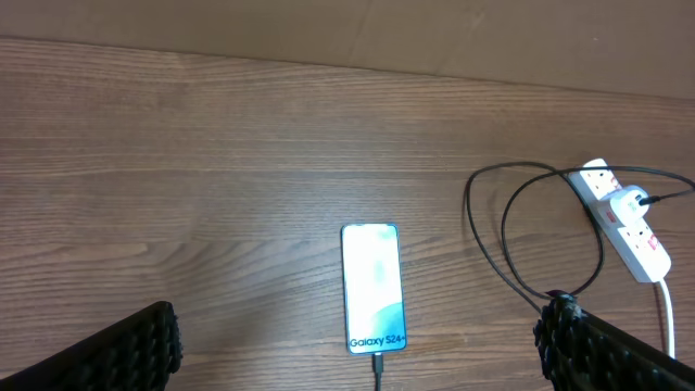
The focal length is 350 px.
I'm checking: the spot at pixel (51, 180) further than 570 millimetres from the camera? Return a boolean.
False

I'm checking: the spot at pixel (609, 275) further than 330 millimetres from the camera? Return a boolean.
True

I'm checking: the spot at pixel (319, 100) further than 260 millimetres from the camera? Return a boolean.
True

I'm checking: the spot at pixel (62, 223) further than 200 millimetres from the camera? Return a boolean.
True

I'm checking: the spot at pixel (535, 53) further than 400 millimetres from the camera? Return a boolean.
True

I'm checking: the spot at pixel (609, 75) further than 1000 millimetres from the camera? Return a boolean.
False

